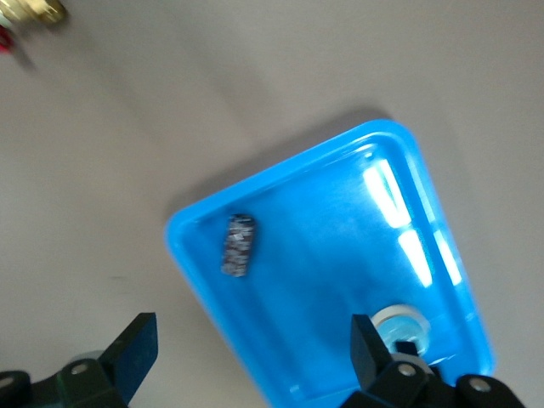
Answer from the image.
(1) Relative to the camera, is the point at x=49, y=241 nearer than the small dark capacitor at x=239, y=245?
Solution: no
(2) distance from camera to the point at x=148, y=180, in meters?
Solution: approximately 0.35 meters
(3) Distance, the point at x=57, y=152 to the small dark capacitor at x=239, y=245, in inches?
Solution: approximately 9 inches
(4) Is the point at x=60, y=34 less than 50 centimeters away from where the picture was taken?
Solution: yes
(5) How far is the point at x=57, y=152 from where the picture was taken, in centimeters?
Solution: approximately 35 centimeters
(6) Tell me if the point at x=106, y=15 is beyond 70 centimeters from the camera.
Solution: no
